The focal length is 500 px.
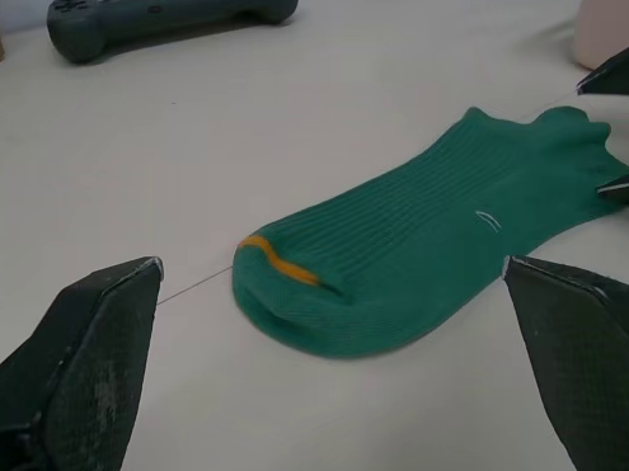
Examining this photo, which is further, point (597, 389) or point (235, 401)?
point (235, 401)

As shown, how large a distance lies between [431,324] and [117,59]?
0.34 meters

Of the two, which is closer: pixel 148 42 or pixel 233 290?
pixel 233 290

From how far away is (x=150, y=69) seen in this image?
1.242 ft

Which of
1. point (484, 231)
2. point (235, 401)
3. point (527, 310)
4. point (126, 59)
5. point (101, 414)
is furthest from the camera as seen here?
point (126, 59)

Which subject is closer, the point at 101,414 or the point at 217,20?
the point at 101,414

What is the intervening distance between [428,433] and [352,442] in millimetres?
21

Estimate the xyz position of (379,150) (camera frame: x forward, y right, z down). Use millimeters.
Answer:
(271, 34, -45)

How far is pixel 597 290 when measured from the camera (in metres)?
0.08

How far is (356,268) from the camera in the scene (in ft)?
0.62

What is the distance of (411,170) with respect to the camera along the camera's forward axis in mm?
244

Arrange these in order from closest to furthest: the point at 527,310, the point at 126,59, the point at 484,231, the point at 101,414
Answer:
the point at 101,414, the point at 527,310, the point at 484,231, the point at 126,59

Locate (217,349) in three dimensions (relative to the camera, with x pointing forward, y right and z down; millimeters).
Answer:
(166, -32, 37)

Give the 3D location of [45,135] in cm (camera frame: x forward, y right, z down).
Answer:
(29.6, -16.3, -6.1)

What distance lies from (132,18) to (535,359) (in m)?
0.41

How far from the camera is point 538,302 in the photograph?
0.09 m

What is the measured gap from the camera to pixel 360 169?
25.6 centimetres

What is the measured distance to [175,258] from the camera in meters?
0.20

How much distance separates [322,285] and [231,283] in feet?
0.11

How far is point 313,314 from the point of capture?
0.555ft

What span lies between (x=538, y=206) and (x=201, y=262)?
0.15 metres

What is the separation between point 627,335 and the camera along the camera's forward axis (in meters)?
0.07

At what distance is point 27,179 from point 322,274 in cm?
17.3
